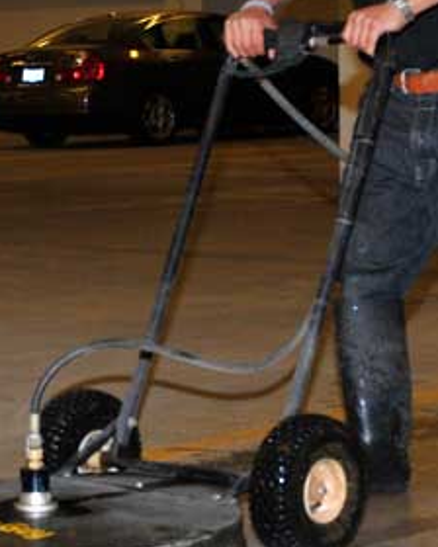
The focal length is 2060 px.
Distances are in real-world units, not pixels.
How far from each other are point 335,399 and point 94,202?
27.6 ft

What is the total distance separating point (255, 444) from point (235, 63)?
1550 mm

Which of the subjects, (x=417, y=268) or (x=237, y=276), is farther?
(x=237, y=276)

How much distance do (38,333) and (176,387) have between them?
149cm

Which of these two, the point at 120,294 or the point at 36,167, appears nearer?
the point at 120,294

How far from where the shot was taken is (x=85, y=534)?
402 centimetres

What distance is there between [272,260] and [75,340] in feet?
9.60

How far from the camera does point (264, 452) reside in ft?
14.1

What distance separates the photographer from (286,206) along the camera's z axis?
14218 millimetres

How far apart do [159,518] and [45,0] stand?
2579 cm

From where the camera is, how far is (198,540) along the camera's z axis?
4.04 meters

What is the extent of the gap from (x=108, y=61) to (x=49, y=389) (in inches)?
609

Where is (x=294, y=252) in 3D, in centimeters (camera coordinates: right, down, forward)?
(40, -11, 1109)

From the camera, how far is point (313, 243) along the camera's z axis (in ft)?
38.0

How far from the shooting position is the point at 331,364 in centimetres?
728

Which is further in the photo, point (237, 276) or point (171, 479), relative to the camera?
point (237, 276)

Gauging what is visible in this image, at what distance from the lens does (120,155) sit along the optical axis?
69.0 feet

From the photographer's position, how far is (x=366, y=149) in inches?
178

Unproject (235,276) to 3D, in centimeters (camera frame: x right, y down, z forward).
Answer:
(8, 1, 1005)

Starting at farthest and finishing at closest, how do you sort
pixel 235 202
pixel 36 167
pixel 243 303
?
1. pixel 36 167
2. pixel 235 202
3. pixel 243 303

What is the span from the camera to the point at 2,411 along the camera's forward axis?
6.42m

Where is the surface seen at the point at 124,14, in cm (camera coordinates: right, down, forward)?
(-106, -290, 2296)

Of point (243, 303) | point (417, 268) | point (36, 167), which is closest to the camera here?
point (417, 268)
